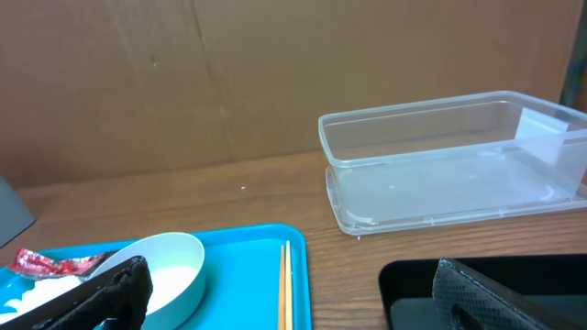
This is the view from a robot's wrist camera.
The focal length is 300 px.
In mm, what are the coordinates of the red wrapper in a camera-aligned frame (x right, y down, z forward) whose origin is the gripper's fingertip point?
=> (-319, 93, 273)
